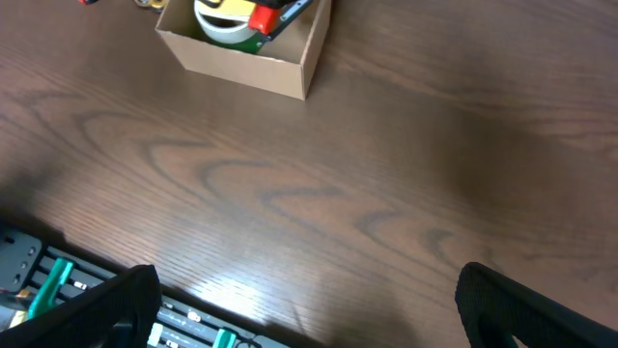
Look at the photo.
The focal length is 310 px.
The depth of the surface at (77,184) is forty-five centimetres.
The surface at (178,230) sits forty-three centimetres from the camera.
The z-distance from the camera to the surface at (63,200) is forty-four centimetres.
